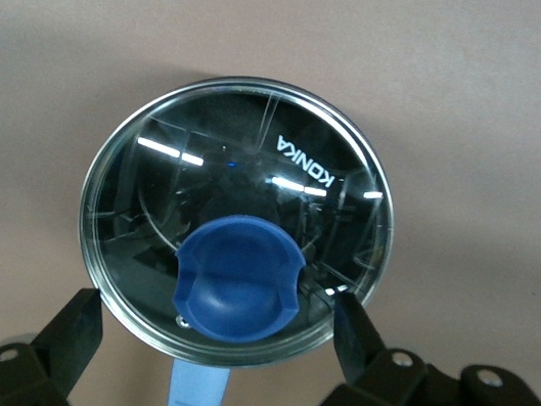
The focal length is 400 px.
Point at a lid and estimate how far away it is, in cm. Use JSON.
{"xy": [221, 149], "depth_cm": 22.5}
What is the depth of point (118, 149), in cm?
21.2
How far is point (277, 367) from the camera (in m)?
0.338
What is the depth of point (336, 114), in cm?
21.0
